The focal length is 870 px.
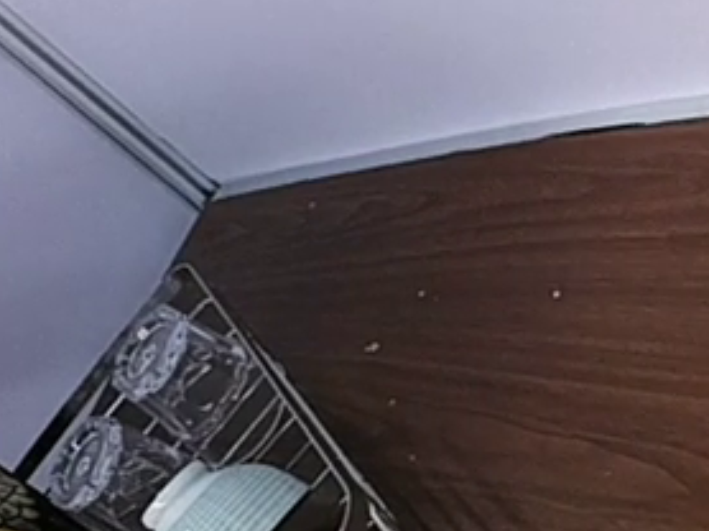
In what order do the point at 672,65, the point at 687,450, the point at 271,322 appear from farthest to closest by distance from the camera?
1. the point at 271,322
2. the point at 672,65
3. the point at 687,450

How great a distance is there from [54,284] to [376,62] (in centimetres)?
41.6

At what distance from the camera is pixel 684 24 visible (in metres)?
0.493

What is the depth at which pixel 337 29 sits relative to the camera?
2.127ft

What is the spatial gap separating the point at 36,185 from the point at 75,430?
15.98 inches

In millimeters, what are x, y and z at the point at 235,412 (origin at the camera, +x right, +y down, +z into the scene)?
(-75, 92, 540)

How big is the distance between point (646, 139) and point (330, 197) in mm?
296

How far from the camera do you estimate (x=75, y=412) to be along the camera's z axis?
0.577 metres

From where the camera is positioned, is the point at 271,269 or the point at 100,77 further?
the point at 100,77

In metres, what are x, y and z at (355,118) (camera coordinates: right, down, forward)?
(0.001, -0.126, 0.739)

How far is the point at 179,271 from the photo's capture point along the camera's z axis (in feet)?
1.881

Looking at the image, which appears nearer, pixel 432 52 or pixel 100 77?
pixel 432 52

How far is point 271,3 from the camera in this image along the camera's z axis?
65.6cm

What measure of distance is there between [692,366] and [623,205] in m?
0.132

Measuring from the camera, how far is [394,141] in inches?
29.20

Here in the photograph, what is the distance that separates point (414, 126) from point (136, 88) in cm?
31.0

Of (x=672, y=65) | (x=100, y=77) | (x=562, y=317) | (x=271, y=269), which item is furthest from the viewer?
(x=100, y=77)

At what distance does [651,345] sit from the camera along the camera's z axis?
428 mm

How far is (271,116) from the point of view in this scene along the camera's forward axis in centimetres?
79.2

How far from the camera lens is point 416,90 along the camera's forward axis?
2.198ft

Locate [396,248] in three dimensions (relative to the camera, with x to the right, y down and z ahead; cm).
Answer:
(3.0, -1.2, 63.0)

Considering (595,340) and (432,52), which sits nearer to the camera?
(595,340)

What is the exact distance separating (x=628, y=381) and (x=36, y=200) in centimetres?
64.6
